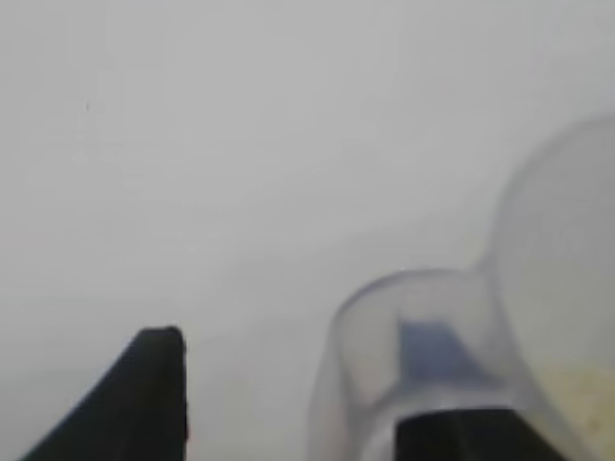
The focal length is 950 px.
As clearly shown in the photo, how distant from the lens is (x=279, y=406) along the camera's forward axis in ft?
0.648

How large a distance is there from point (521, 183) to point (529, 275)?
3.0cm

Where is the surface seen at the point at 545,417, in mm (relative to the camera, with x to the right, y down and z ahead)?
(49, 38, 199)

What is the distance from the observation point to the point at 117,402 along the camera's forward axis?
99 mm

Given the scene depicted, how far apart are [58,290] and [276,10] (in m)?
0.121

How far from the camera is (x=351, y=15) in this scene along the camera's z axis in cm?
29.1

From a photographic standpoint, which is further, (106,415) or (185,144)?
(185,144)

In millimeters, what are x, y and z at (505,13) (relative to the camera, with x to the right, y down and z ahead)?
(62, -68, 296)

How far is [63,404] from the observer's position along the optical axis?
7.67 inches

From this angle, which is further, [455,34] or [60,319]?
[455,34]

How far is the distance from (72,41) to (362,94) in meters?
0.086

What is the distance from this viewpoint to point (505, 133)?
0.848ft

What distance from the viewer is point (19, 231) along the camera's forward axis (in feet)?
0.738

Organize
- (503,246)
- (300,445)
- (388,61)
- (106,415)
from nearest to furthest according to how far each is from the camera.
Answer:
(106,415) < (300,445) < (503,246) < (388,61)

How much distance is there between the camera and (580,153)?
0.255 meters

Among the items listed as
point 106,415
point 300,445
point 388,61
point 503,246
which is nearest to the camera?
point 106,415

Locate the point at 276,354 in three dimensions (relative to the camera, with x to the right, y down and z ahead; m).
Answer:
(-0.007, 0.027, 0.205)

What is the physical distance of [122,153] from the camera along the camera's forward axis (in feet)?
0.800

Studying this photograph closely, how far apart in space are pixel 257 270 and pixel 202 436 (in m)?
0.044

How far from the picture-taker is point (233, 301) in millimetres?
214

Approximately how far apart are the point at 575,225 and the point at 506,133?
1.38 inches

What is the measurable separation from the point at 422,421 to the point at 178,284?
0.116 m

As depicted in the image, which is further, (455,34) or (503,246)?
(455,34)
